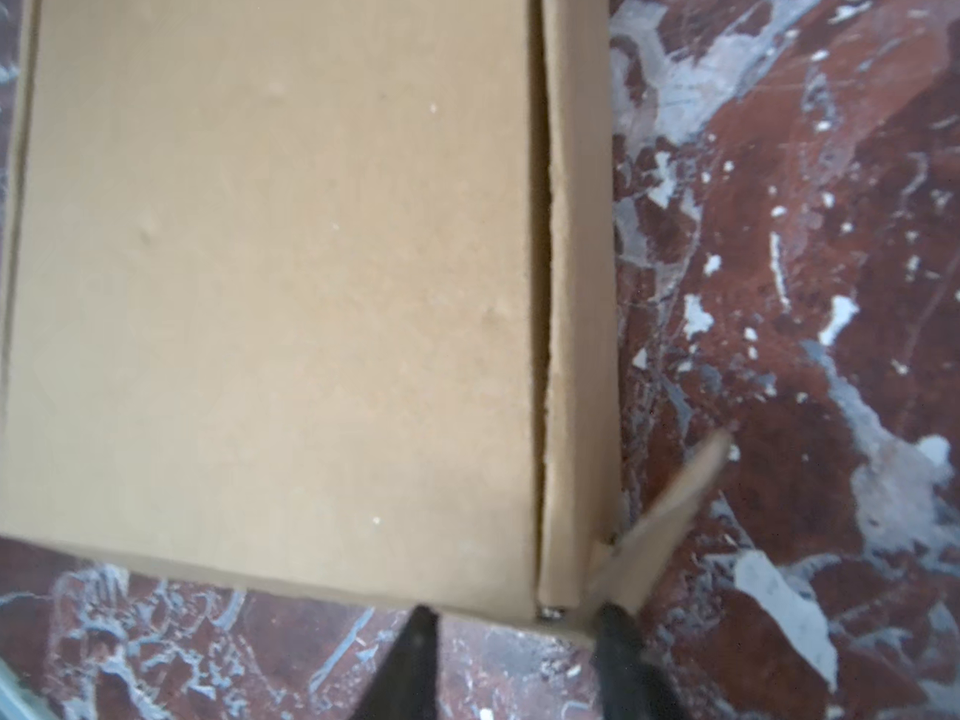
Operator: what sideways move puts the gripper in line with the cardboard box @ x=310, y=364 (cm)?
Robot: Left: 4.2 centimeters
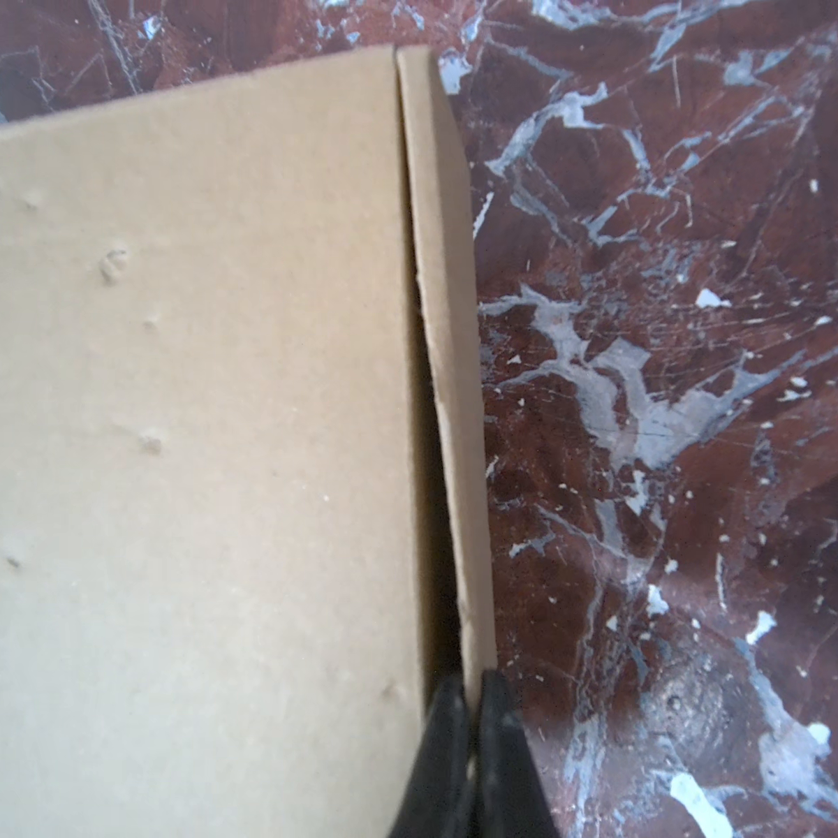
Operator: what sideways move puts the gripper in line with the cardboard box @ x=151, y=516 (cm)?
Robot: Left: 6.5 centimeters
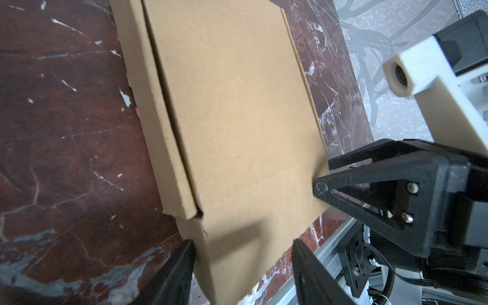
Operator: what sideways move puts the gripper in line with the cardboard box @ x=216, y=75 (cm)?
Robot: Left: 1.7 centimeters
